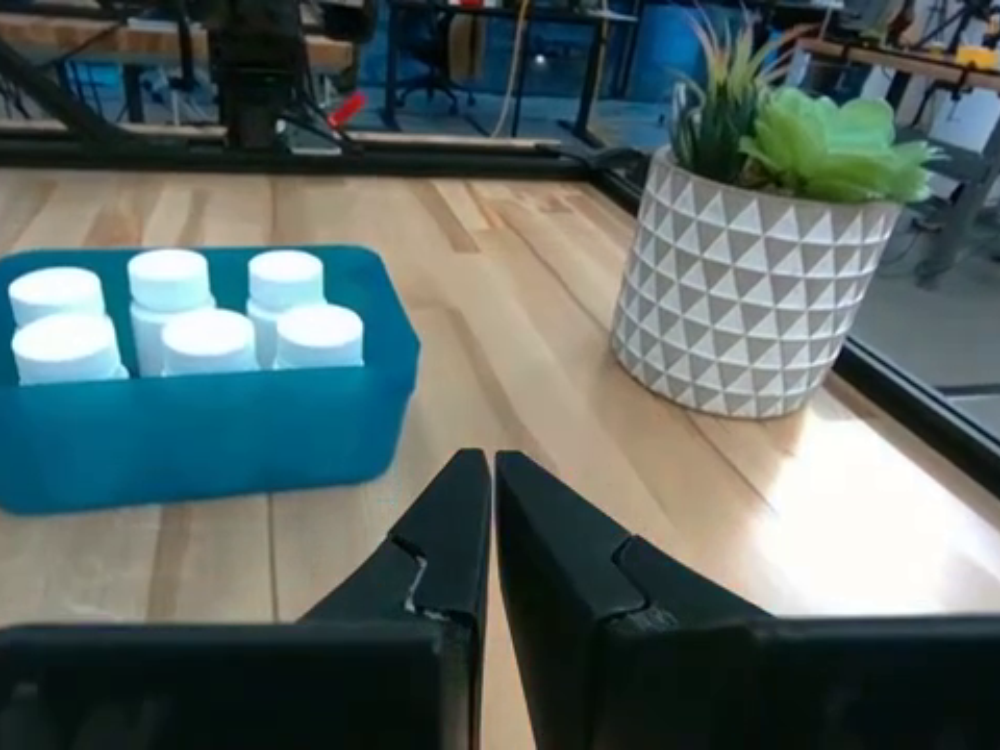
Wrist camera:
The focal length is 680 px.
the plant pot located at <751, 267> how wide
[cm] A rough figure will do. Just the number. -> 12
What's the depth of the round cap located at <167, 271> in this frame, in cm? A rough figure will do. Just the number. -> 32
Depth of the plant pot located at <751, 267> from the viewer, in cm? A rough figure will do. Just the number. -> 34
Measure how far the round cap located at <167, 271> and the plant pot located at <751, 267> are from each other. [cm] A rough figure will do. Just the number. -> 28
